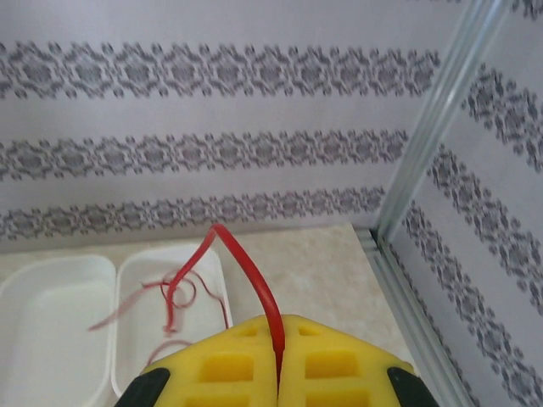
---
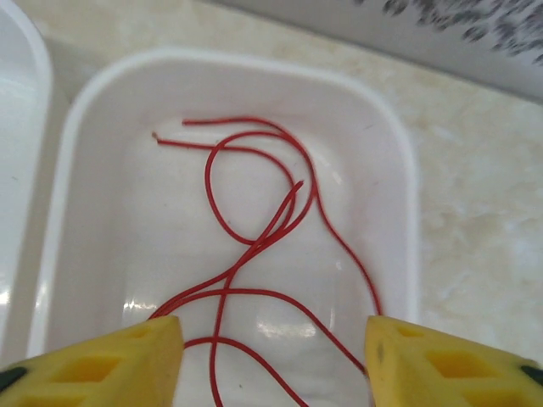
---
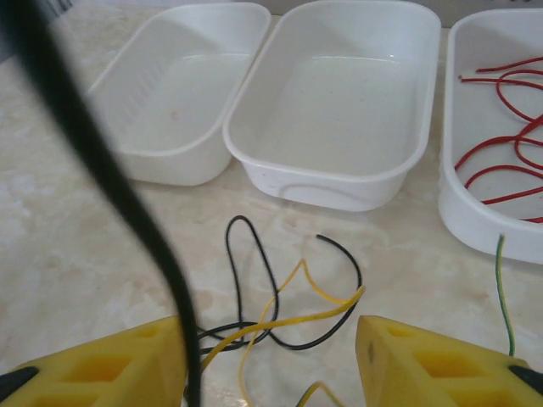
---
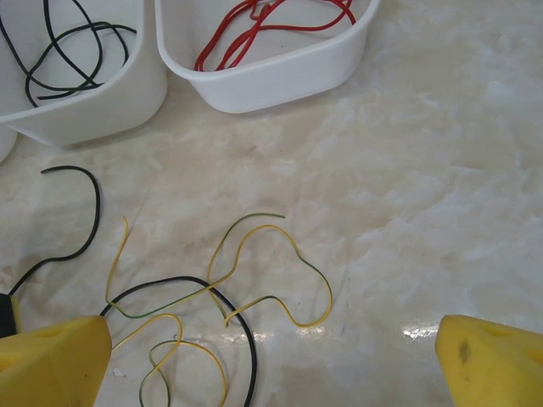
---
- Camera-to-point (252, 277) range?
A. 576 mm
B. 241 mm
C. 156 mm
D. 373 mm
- B.
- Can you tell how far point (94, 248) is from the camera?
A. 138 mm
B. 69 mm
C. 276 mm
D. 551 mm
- C.
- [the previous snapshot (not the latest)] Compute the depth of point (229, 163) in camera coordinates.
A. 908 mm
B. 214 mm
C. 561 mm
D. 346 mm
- D.
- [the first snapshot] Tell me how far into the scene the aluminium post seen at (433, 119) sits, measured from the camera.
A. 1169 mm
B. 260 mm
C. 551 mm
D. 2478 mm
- C.
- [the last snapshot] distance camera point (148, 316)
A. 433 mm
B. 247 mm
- B.
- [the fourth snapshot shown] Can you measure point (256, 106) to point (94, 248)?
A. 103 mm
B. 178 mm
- B.
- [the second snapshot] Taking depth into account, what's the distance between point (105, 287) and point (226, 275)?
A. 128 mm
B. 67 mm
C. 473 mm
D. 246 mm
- B.
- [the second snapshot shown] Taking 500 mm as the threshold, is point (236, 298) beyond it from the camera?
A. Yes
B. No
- B.
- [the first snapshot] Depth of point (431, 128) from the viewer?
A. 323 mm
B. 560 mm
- B.
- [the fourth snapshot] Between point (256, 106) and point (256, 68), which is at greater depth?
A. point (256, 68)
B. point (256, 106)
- B.
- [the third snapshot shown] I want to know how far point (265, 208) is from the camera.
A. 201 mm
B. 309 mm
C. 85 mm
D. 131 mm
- B.
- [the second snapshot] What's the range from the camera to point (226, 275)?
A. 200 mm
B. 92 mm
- A.
